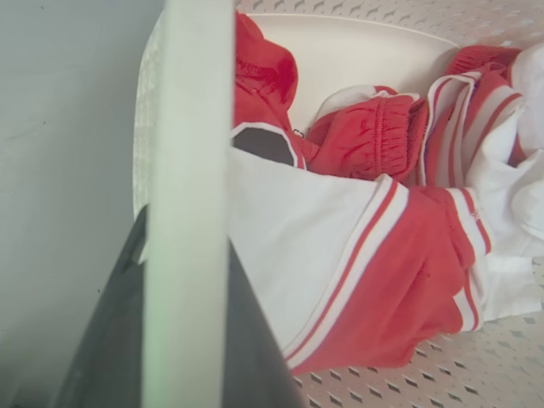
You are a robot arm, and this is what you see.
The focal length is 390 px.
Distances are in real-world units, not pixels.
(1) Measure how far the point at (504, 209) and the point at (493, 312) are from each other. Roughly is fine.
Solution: approx 8 centimeters
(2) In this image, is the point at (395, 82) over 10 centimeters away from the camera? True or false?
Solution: true
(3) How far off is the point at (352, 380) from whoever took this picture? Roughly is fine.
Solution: 23 centimeters or so.
